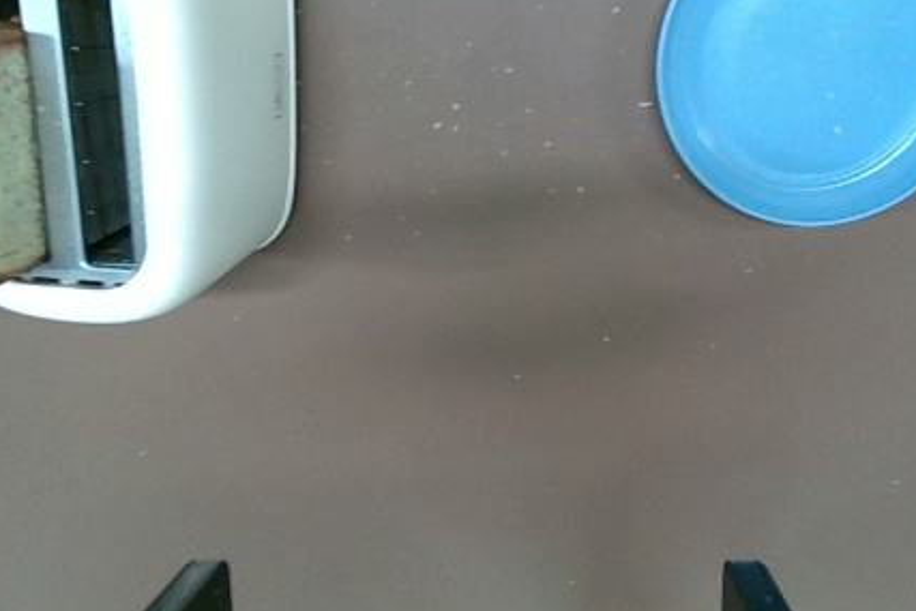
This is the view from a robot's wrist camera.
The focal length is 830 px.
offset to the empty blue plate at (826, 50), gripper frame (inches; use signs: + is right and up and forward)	(7.5, 6.4, 14.1)
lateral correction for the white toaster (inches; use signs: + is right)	-5.8
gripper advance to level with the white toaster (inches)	8.8
